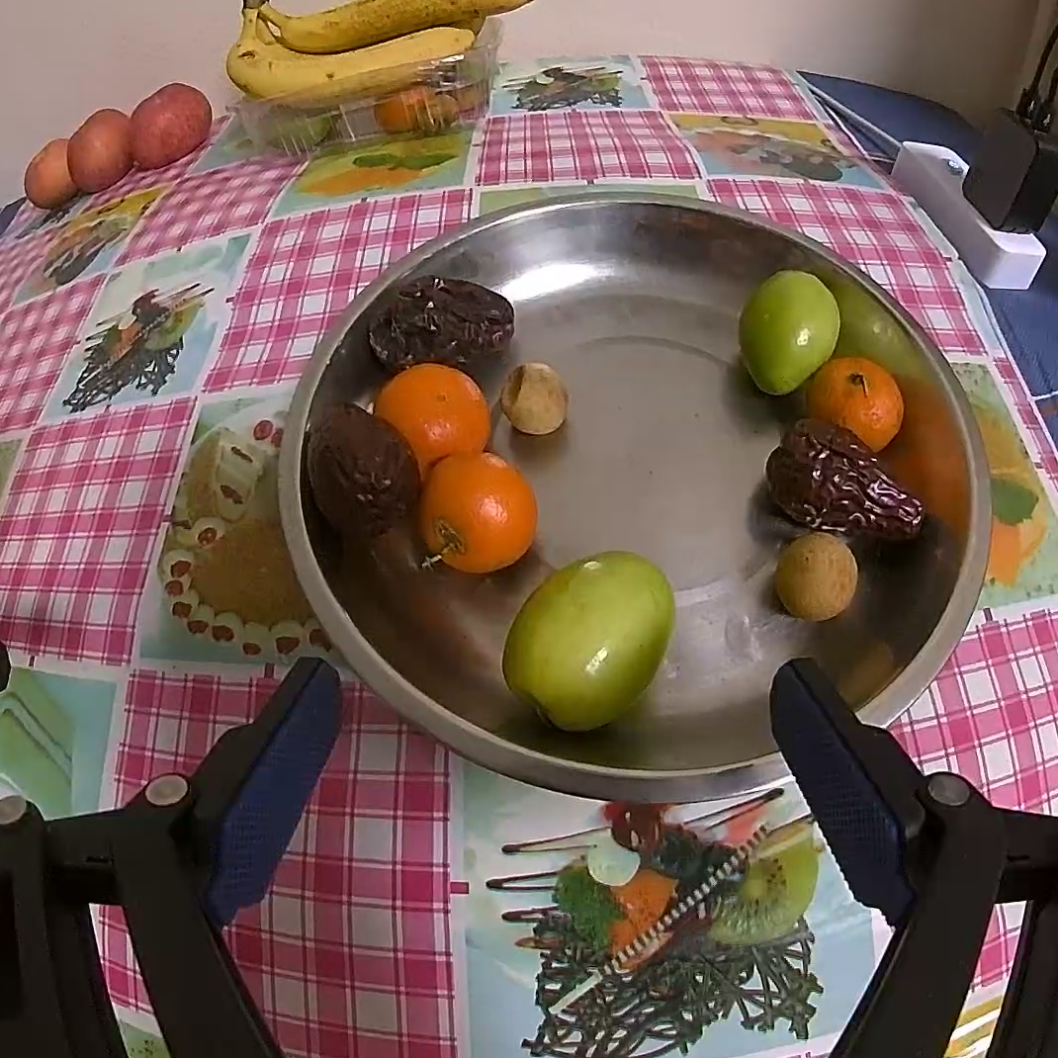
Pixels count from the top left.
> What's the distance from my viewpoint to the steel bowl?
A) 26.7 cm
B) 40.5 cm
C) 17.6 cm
C) 17.6 cm
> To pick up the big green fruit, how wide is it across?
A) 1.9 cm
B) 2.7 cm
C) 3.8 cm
C) 3.8 cm
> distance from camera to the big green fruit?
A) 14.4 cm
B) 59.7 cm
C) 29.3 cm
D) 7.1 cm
A) 14.4 cm
